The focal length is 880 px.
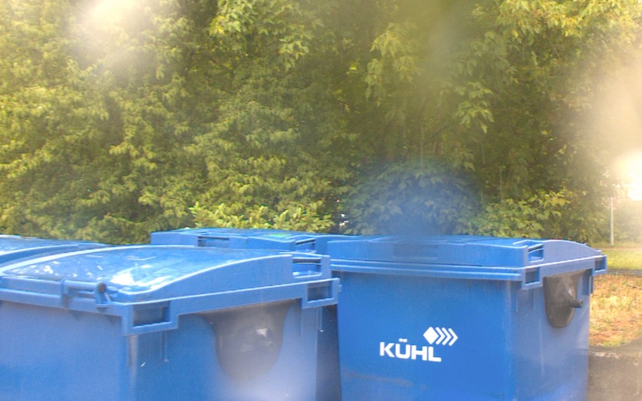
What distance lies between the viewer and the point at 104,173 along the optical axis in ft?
29.8

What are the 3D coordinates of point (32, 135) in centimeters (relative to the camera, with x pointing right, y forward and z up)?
(-293, 926, 63)

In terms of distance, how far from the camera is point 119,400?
2847mm

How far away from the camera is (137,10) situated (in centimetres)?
883

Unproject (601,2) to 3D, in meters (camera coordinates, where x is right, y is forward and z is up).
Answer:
(2.38, 7.33, 1.61)

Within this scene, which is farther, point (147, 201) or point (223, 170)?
point (147, 201)

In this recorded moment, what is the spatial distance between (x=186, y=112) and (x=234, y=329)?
7.21 metres

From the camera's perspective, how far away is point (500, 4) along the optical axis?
24.5ft

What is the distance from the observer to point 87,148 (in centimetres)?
955

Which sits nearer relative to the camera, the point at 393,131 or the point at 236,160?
the point at 236,160

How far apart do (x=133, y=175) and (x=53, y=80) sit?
1424mm

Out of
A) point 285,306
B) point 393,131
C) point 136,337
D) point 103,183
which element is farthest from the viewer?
point 393,131

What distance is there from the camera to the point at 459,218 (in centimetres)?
872

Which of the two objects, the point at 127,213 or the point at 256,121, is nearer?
the point at 256,121

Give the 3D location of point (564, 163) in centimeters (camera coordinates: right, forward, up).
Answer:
(280, 993, 41)

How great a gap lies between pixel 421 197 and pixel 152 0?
318cm

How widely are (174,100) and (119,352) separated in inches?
231

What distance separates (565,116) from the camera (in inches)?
388

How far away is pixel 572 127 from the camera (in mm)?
9591

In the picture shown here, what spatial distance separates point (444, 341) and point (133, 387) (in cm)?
181

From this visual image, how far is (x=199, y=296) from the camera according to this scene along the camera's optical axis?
9.52ft

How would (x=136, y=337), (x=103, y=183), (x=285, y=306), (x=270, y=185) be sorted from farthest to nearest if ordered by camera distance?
(x=103, y=183)
(x=270, y=185)
(x=285, y=306)
(x=136, y=337)

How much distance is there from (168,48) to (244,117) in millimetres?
918
